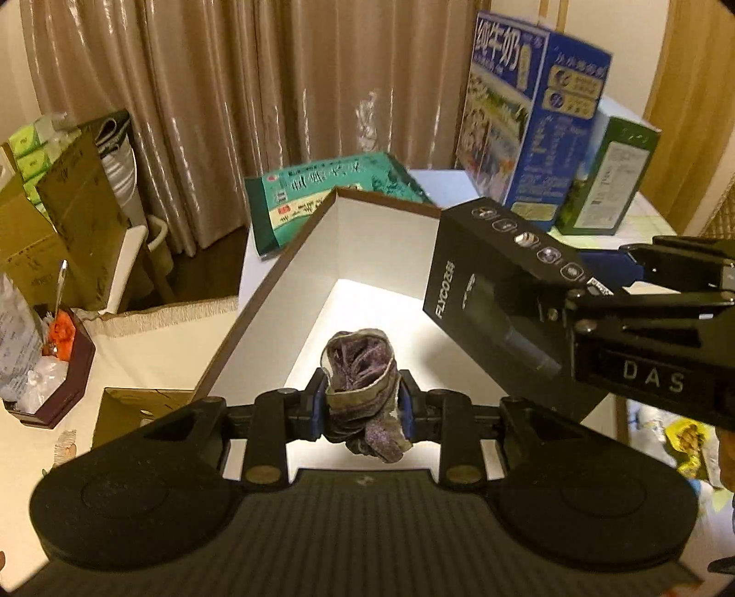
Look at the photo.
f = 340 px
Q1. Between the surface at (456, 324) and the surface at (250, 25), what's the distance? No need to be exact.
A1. 119 cm

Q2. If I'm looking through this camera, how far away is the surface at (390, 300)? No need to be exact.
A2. 35 cm

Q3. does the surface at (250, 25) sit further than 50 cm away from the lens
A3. Yes

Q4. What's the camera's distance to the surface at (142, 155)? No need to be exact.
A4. 105 cm

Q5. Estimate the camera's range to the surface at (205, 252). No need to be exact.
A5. 146 cm

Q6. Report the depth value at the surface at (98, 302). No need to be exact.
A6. 71 cm

